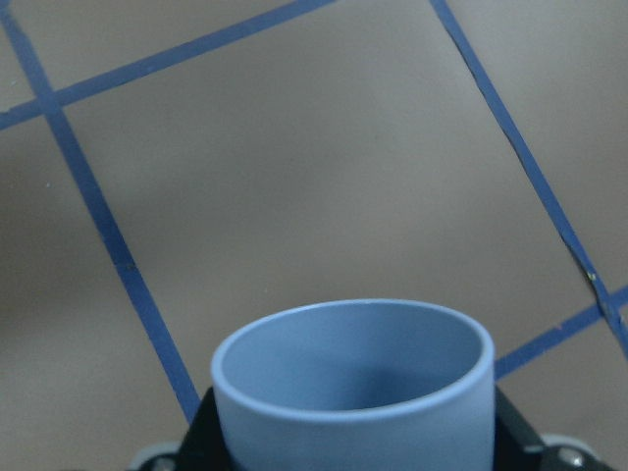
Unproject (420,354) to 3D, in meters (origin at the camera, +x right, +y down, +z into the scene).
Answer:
(0.032, 0.039, 0.144)

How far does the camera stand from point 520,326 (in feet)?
0.880

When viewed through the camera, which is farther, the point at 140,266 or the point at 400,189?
the point at 400,189

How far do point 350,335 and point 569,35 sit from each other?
27.7 cm

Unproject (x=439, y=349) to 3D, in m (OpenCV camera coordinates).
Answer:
(0.039, 0.038, 0.147)

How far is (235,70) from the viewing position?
0.265 meters

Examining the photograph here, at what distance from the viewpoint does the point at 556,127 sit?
293mm

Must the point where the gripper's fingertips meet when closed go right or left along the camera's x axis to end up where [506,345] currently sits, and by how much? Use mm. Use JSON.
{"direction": "right", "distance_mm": 98}

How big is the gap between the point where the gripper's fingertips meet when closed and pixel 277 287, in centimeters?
10.2

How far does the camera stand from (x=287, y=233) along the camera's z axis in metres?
0.256

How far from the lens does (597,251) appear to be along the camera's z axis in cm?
28.3

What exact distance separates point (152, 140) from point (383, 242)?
0.142 meters

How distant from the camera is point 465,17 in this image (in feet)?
0.968

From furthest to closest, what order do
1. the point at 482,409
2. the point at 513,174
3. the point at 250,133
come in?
the point at 513,174 > the point at 250,133 > the point at 482,409

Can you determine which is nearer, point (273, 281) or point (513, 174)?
point (273, 281)

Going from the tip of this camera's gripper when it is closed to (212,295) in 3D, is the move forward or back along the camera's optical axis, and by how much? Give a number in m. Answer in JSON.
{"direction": "forward", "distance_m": 0.085}

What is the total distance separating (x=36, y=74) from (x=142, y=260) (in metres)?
0.120

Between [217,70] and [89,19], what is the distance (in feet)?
0.254

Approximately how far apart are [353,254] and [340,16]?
147 mm

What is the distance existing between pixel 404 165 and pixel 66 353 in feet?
0.694

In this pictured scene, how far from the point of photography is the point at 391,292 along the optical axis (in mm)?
260

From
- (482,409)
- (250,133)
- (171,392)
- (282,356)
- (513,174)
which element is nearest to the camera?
(482,409)

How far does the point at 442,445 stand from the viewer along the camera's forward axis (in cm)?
9.7

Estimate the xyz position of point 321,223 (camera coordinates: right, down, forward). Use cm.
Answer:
(0.1, -0.5, 26.0)

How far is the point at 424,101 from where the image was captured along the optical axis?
0.922 ft

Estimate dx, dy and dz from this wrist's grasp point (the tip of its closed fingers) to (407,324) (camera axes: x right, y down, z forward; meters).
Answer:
(0.018, -0.030, -0.012)
